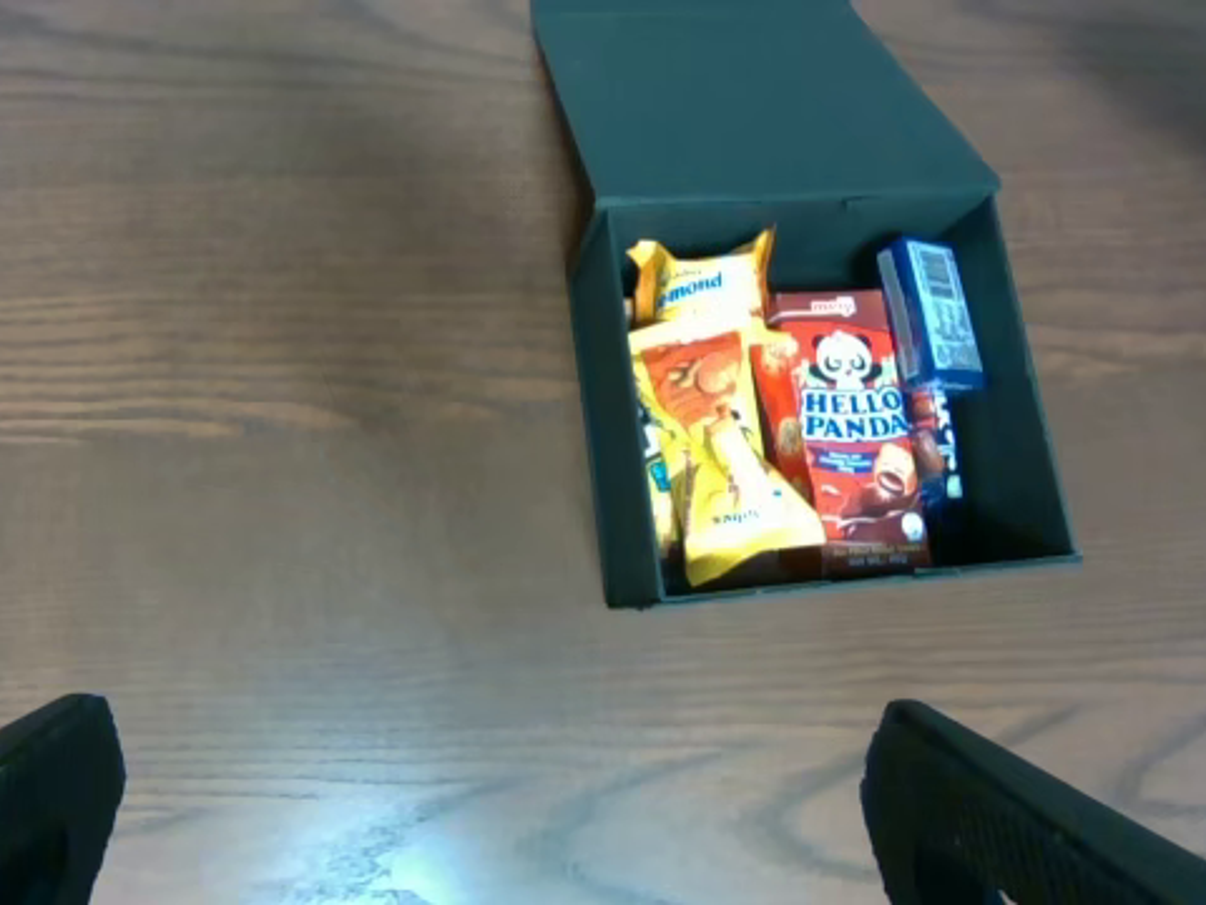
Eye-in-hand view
[INFO] the blue packet - width (cm): 4
[INFO] real length of the blue packet (cm): 8
[INFO] Euclidean distance the box at (749, 116) to the blue packet at (940, 363) (cm): 16
